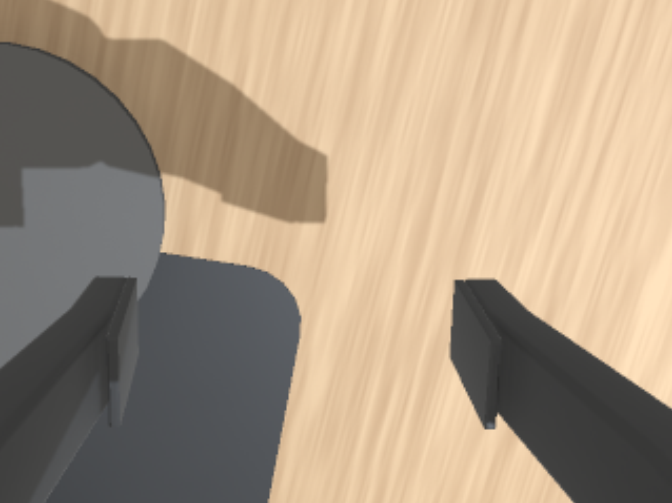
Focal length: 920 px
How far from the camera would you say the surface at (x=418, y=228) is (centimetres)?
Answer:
23.6 cm.
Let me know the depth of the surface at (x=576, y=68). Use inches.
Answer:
8.9 in.
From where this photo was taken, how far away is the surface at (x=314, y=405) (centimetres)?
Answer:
25.0 cm.
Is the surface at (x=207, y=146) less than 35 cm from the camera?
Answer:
Yep.
